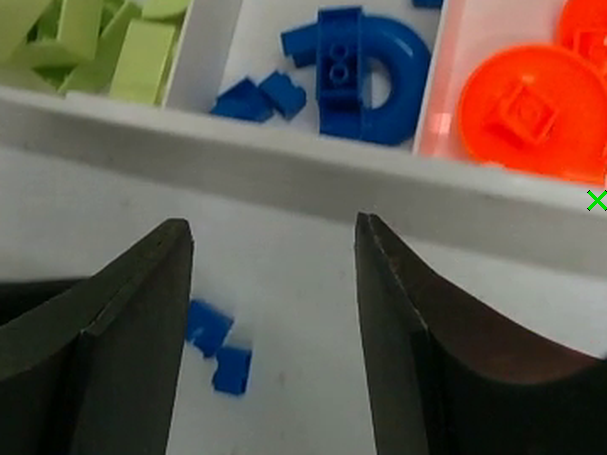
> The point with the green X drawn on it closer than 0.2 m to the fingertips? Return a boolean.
True
